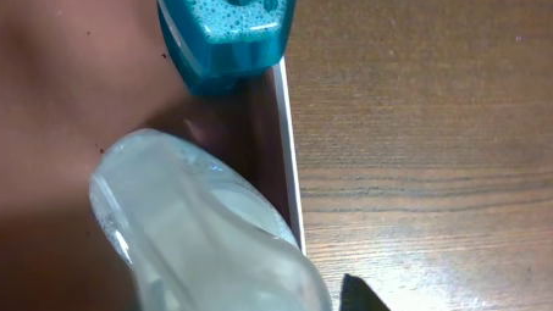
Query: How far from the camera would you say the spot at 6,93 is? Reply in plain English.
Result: It's roughly 7.9 inches from the lens.
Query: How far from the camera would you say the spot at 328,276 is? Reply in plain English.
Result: It's roughly 10.1 inches from the lens.
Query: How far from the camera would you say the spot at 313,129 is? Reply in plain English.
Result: It's roughly 9.6 inches from the lens.
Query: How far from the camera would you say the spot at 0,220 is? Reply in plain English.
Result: It's roughly 8.1 inches from the lens.
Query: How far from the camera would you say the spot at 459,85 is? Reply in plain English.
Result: It's roughly 10.4 inches from the lens.
